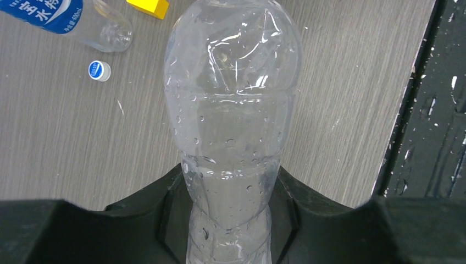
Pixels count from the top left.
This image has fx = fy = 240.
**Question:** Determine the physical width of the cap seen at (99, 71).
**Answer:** About 34 millimeters.

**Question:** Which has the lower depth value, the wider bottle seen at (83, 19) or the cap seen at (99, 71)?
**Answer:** The wider bottle.

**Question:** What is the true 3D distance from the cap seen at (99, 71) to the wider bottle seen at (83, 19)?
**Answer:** About 101 millimeters.

